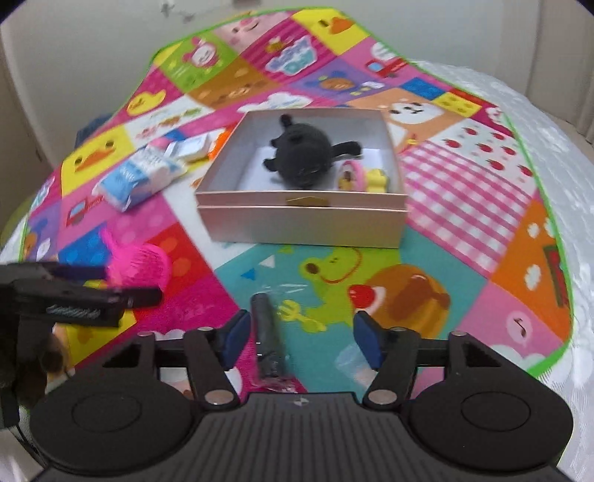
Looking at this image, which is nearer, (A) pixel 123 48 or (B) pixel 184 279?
(B) pixel 184 279

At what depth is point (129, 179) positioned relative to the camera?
322 millimetres

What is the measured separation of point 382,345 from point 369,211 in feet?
0.533

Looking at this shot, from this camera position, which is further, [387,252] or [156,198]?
[156,198]

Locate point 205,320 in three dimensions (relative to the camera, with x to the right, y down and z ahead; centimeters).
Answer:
(-8.7, 6.5, 23.2)

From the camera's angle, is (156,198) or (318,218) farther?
(156,198)

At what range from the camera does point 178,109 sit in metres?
0.589

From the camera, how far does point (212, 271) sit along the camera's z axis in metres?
0.267

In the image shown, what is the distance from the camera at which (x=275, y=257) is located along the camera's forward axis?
0.273 metres

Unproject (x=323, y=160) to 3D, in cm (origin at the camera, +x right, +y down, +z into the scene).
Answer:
(2.4, -10.0, 30.1)

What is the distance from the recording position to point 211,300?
0.245 meters

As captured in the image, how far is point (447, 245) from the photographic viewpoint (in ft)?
0.862

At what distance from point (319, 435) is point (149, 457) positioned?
33mm

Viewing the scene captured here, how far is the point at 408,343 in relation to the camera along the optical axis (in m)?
0.081

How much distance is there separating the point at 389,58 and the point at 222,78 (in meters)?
0.478

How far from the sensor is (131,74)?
1120 mm

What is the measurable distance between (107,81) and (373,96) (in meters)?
1.615

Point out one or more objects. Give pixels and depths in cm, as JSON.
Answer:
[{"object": "black plush toy", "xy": [301, 158], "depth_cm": 29.7}, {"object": "dark wrapped stick", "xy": [267, 341], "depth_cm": 19.8}, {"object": "open cardboard box", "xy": [301, 223], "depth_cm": 25.4}]
